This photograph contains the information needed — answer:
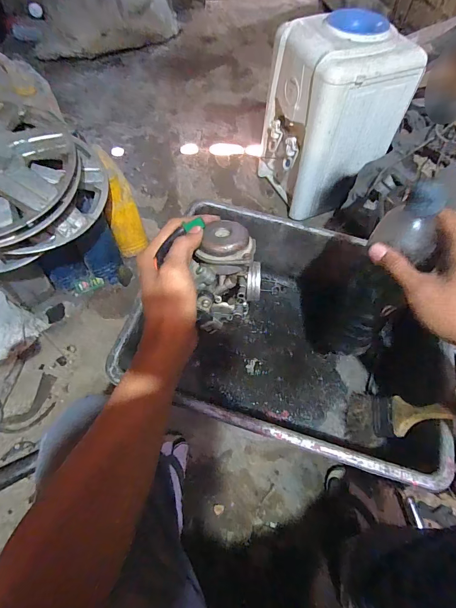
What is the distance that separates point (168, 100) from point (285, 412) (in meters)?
1.529

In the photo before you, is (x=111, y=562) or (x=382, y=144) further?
(x=382, y=144)

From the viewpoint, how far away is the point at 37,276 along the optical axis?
903mm

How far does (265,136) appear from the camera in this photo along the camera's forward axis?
3.651ft

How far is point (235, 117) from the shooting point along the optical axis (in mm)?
1422

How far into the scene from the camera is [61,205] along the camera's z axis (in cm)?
67.3

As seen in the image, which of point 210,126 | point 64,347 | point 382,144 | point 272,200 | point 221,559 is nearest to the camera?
point 221,559

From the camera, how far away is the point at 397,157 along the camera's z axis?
1016mm

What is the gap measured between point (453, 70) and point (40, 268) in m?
1.305

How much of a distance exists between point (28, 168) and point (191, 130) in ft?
2.991

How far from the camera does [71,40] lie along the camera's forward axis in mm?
1522

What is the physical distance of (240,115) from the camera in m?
1.427

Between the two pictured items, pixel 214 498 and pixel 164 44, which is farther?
pixel 164 44

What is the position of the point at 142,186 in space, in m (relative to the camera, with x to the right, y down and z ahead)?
(-0.308, -0.423, 1.193)

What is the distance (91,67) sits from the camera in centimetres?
159.8

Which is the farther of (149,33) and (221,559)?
(149,33)

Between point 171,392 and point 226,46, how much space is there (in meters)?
1.989

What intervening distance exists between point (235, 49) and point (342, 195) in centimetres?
114.7

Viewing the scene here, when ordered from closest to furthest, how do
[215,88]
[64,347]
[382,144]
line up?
[64,347] → [382,144] → [215,88]

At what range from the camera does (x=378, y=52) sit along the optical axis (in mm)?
783

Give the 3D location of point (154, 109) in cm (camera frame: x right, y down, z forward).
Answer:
(-32.2, -85.1, 145.4)

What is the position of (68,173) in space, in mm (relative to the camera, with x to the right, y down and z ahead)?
(-328, -268, 681)

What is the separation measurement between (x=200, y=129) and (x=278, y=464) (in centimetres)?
129.5
